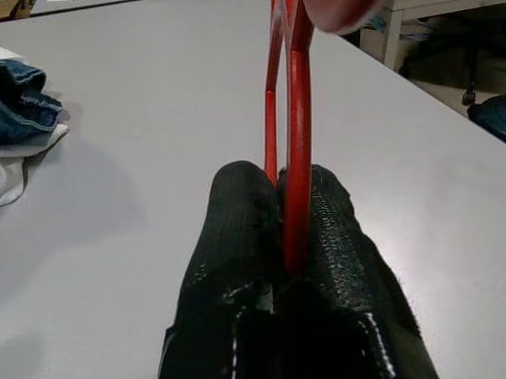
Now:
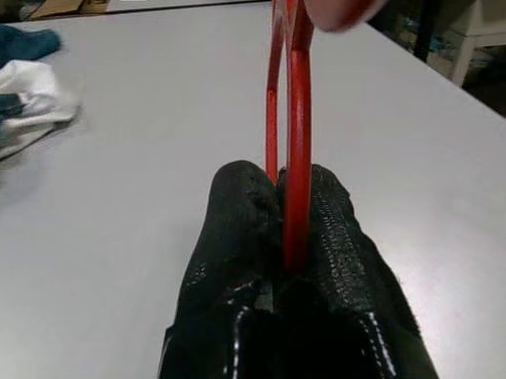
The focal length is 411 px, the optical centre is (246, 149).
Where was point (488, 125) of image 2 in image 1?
[393, 88]
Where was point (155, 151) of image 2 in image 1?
[76, 144]
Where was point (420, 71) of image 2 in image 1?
[336, 45]
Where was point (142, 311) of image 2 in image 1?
[57, 291]
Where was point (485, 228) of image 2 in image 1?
[381, 179]
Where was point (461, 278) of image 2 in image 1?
hidden
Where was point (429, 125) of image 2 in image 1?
[340, 93]
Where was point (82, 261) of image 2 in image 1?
out of view
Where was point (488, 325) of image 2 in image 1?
hidden
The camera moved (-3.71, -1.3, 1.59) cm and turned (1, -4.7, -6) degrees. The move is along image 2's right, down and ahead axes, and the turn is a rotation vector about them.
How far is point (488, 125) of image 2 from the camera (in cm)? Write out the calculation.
In image 1: (393, 88)
Lens distortion: small
With the camera's turn undone = (393, 88) rotated by (-1, 4.7, 6) degrees = (437, 111)
Parallax in x = 437 - 488 = -51 px
Pixels from centre = 437 - 246 = 191 px
Depth = (focal length × move right - pixels from centre × move ahead) / parallax = (411 × (-3.71) - 191 × 1.59) / (-51) = (-1524.81 - 303.69) / (-51) = -1828.5 / (-51) = 35.9 cm
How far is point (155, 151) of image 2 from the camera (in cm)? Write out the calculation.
In image 1: (76, 144)
Lens distortion: small
With the camera's turn undone = (76, 144) rotated by (-1, 4.7, 6) degrees = (115, 136)
Parallax in x = 115 - 155 = -40 px
Pixels from centre = 115 - 246 = -131 px
Depth = (focal length × move right - pixels from centre × move ahead) / parallax = (411 × (-3.71) - (-131) × 1.59) / (-40) = (-1524.81 - (-208.29)) / (-40) = -1316.52 / (-40) = 32.9 cm
